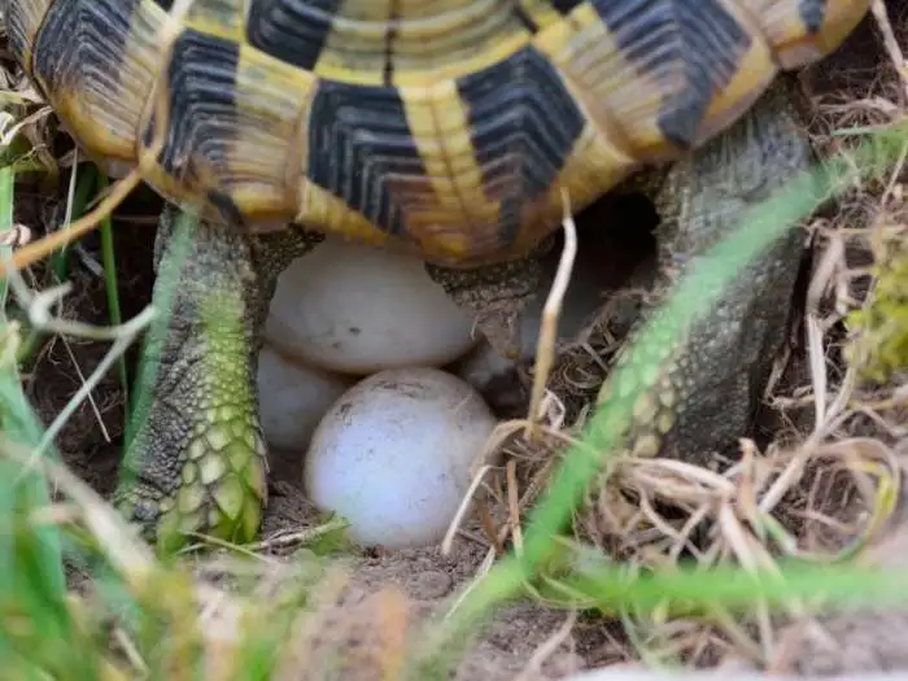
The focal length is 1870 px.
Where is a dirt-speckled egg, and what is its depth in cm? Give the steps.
Position in the image: (363, 313)
Endpoints: (273, 300), (470, 328)
Apparent span = sqrt((470 - 273)**2 + (328 - 300)**2) = 199 px
Real span ~ 3.4 cm
Depth = focal length * real span / apparent span = 1870 * 3.4 / 199 = 31.9 cm
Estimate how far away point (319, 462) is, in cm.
31.3
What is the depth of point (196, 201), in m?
0.30
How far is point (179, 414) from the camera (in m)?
0.31
